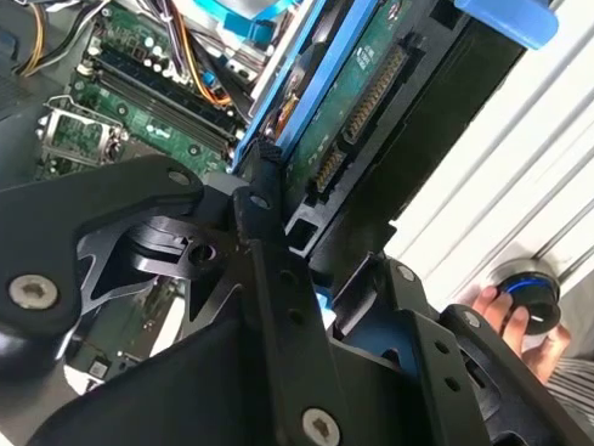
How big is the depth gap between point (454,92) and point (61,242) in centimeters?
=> Point (454,92) is 3.6 cm farther back.
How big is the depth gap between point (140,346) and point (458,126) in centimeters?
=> Point (140,346) is 33.9 cm farther back.
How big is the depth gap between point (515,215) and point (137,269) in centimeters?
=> Point (515,215) is 38.4 cm farther back.
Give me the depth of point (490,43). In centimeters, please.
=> Roughly 10.5 cm from the viewpoint.
